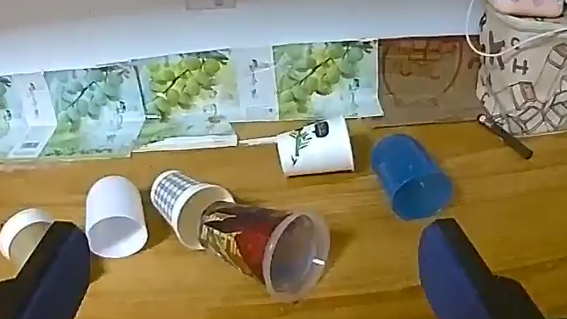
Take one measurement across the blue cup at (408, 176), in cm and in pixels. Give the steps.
Real size ~ 6.3 cm
Opposite edges: (386, 195), (431, 158)
Apparent size = sqrt((431 - 386)**2 + (195 - 158)**2) = 58 px
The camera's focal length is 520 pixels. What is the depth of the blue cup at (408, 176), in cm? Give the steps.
Distance from the camera = focal length * real size / apparent size = 520 * 6.3 / 58 = 56.5 cm
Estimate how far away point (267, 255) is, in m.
0.431
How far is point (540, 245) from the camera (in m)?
0.474
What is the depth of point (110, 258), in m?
0.533
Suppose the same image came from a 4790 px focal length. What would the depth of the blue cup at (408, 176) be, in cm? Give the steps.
Distance from the camera = focal length * real size / apparent size = 4790 * 6.3 / 58 = 520.3 cm
